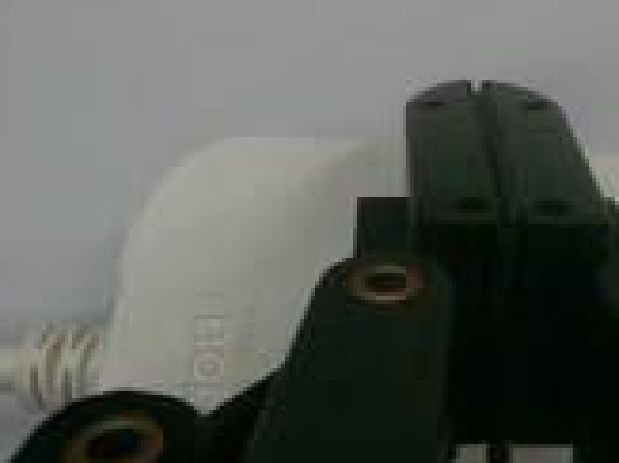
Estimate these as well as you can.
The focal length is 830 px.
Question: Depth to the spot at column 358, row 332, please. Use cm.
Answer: roughly 7.0 cm

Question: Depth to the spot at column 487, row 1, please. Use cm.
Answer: roughly 16.0 cm

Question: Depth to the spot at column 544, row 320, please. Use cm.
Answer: roughly 8.2 cm

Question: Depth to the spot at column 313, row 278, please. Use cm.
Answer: roughly 11.1 cm

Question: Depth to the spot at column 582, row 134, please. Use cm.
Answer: roughly 14.8 cm

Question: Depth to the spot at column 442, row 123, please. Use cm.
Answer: roughly 10.1 cm

